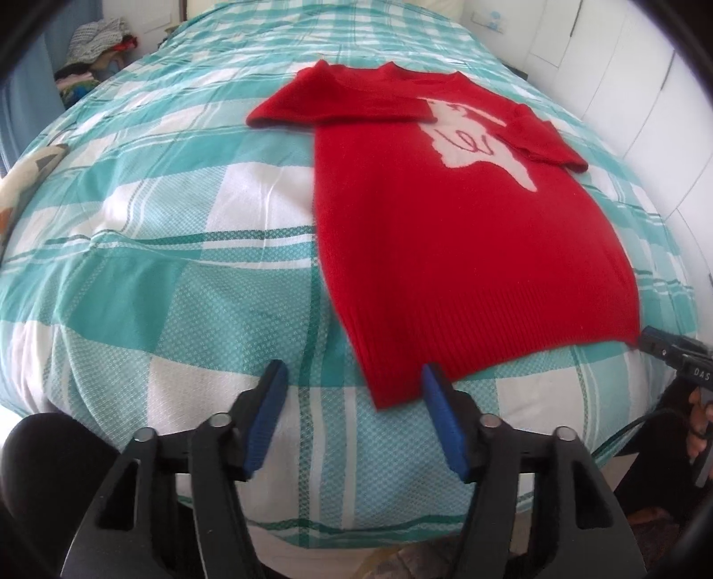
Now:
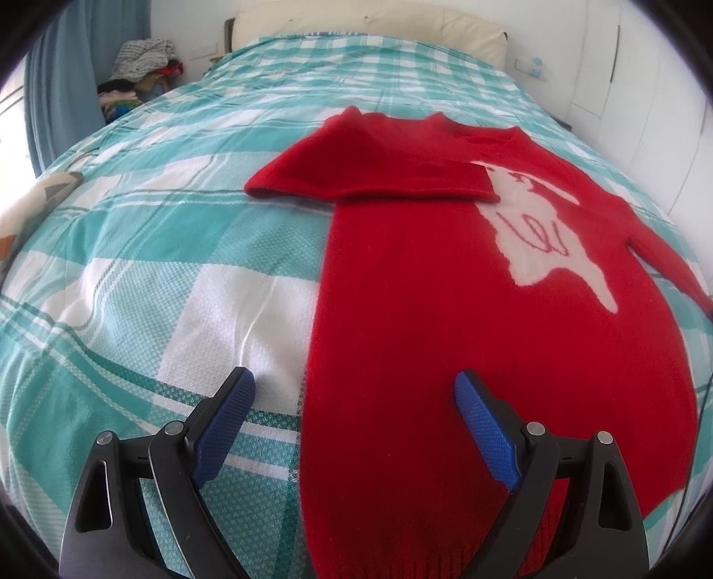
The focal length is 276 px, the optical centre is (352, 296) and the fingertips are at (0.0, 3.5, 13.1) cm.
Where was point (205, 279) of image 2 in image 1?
[232, 171]
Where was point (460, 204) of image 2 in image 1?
[406, 123]
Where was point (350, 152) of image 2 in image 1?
[322, 92]
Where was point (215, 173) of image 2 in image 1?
[212, 116]
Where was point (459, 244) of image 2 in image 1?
[404, 145]
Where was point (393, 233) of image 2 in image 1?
[358, 140]
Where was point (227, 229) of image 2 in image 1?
[239, 146]
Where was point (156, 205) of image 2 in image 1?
[168, 142]
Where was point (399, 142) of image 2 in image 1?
[357, 84]
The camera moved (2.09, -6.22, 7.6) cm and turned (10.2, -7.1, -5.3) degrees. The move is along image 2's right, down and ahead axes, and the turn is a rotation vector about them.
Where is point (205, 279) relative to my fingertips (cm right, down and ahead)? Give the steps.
Match in image 1: (232, 171)
Lens distortion: large, but it mostly cancels out here
Corrected for the turn = (232, 171) rotated by (-10.2, 7.1, 5.3) degrees = (285, 222)
Disparity in x = 285 - 205 = 80 px
Pixels from centre = 285 - 352 = -67 px
Depth = (focal length * move right - pixels from centre * move ahead) / disparity = (276 * 2.09 - (-67) * 7.6) / 80 = (576.84 - (-509.2)) / 80 = 1086.04 / 80 = 13.6 cm
Right of the camera: about -8.1 cm
Down from the camera: about -0.9 cm
Offset = (right, down, depth) - fingertips = (-8.1, -0.9, 13.6) - (0.0, 3.5, 13.1) = (-8.1, -4.4, 0.5) cm
Between the fingers? no
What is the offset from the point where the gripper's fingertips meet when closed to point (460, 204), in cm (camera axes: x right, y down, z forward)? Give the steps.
Match in image 1: (406, 123)
Lens distortion: too large to triangulate
Estimated depth: about 20.4 cm
Right of the camera: about 8.8 cm
Down from the camera: about -7.5 cm
Offset = (right, down, depth) - fingertips = (8.8, -7.5, 20.4) - (0.0, 3.5, 13.1) = (8.8, -11.0, 7.3) cm
Between the fingers? no
